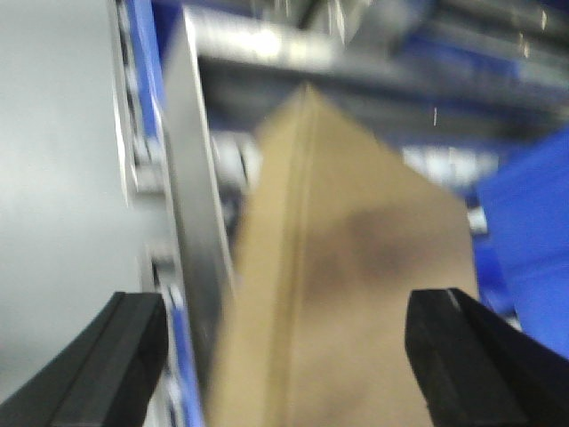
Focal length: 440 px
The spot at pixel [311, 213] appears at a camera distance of 21.9cm.
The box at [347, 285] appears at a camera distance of 22.7cm.
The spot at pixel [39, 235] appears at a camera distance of 101.8cm.
